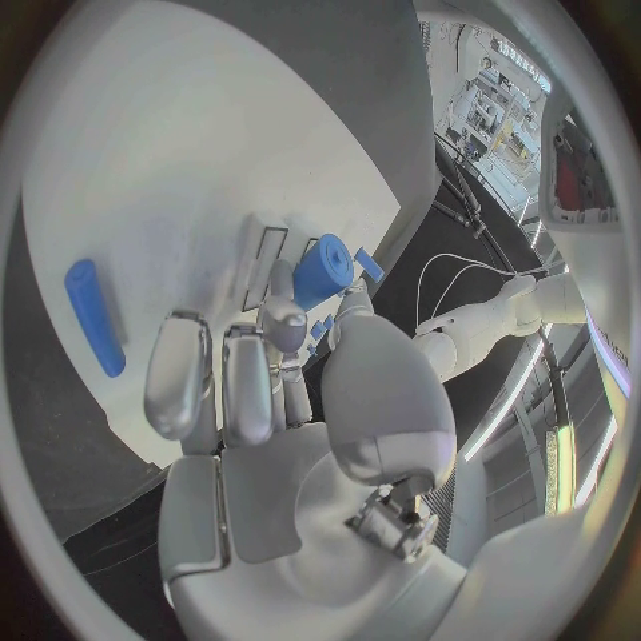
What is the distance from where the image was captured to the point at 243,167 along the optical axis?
0.071m

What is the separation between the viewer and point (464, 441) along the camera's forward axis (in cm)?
85.7

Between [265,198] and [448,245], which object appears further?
[448,245]

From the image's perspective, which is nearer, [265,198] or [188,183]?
[188,183]

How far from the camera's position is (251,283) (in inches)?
4.62

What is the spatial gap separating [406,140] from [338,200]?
0.128 metres

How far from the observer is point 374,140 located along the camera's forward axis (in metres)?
0.124

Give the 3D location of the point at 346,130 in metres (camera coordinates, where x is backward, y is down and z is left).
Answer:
(-0.098, -0.107, -0.023)

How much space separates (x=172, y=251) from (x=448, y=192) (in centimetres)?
84.7

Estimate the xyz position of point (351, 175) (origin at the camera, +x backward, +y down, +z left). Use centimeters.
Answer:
(-13.3, -9.9, -3.3)

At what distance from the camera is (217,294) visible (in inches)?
4.11

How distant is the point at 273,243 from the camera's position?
10.9 centimetres

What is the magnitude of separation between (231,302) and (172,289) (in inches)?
1.75

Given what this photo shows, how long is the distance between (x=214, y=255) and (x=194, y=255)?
0.47 inches

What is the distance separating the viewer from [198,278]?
0.286ft

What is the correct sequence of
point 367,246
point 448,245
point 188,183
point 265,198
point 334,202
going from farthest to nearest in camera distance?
point 448,245, point 367,246, point 334,202, point 265,198, point 188,183

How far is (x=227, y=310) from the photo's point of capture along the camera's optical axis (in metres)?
0.120

